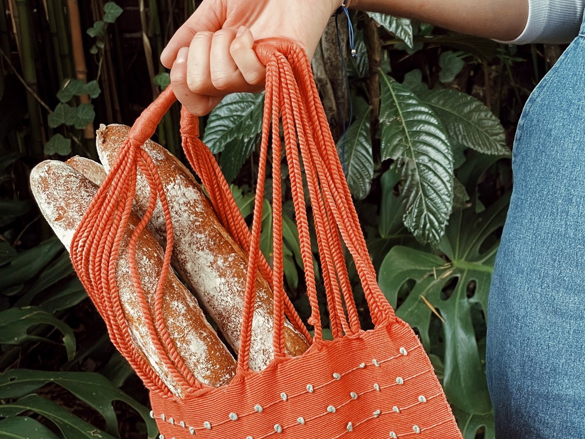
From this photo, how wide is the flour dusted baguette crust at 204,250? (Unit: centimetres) 5.0
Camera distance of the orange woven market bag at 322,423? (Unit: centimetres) 84.2
